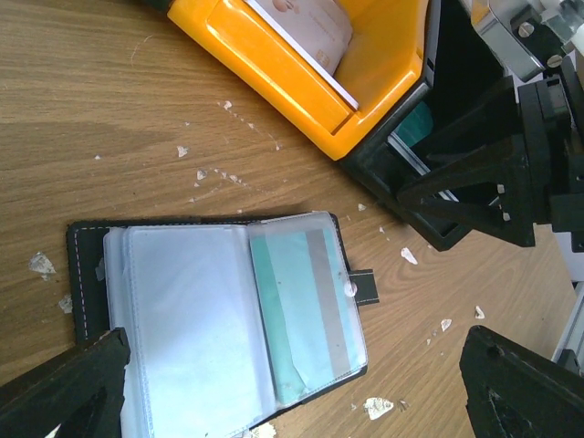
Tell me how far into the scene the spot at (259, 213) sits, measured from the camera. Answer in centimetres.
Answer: approx. 21 cm
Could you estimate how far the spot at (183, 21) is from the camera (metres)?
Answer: approx. 0.17 m
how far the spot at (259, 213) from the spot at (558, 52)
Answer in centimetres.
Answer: approx. 16 cm
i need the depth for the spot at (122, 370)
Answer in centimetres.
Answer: approx. 9 cm
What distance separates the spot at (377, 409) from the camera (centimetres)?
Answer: approx. 23 cm
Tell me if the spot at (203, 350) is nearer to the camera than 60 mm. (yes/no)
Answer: no
